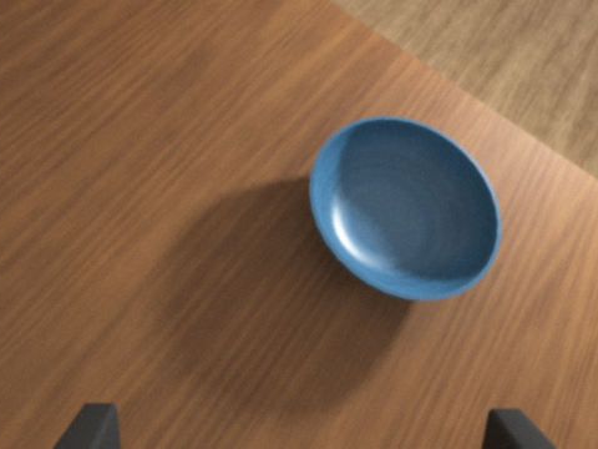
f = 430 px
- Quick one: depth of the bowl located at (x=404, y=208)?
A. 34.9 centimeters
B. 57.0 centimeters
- A
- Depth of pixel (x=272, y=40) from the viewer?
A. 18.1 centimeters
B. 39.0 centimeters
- B
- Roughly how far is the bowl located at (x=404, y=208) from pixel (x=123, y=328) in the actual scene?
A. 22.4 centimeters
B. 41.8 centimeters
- A
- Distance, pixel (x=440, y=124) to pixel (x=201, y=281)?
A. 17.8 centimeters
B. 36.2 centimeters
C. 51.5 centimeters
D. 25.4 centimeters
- D
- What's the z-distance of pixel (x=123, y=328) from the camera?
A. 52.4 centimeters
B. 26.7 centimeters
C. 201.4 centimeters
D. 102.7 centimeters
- B
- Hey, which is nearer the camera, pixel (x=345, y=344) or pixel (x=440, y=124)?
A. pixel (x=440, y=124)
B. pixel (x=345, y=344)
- B
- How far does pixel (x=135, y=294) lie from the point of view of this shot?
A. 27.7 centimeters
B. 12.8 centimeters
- A
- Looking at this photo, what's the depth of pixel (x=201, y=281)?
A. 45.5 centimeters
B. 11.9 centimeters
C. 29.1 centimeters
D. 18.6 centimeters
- C
